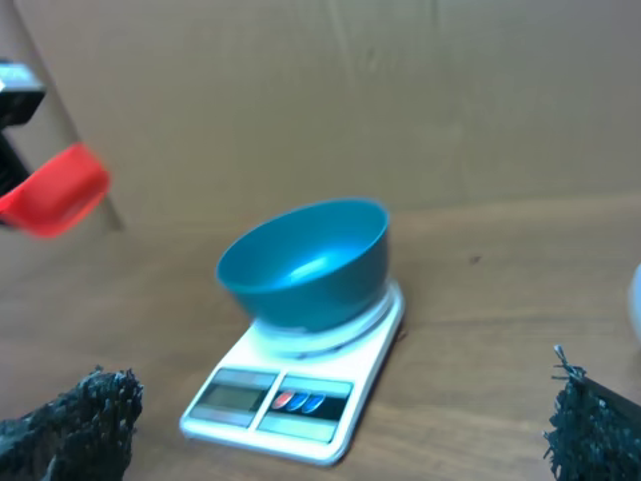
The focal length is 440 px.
Best lateral move for the gripper to line up with the blue bowl at pixel (x=306, y=241): left.
Horizontally, the gripper falls on this side of the white scale at pixel (x=279, y=401) in the photo: right
In image terms, the vertical direction the blue bowl at pixel (x=306, y=241) must move to reach the white scale at pixel (x=279, y=401) is down.
